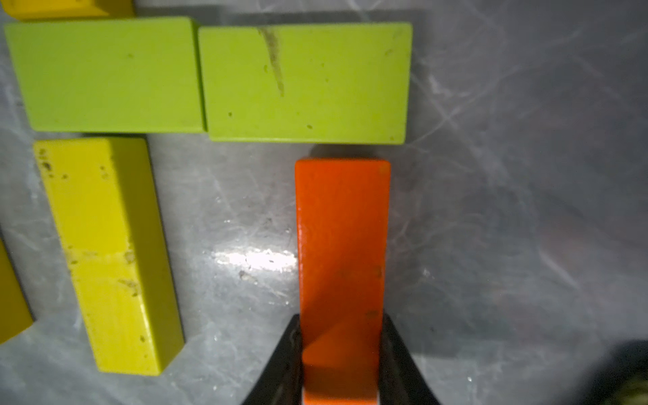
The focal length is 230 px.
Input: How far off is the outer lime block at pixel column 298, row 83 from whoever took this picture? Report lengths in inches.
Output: roughly 2.6 in
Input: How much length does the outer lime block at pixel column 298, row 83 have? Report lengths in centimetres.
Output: roughly 5.9 cm
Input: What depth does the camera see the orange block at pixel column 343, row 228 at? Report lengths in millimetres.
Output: roughly 69 mm
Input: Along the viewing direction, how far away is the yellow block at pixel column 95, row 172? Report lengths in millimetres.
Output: roughly 76 mm
